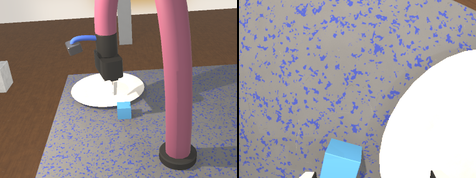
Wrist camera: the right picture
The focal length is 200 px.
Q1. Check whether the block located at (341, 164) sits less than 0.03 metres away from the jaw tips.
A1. nope

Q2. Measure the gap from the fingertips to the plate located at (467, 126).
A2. 0.146 metres

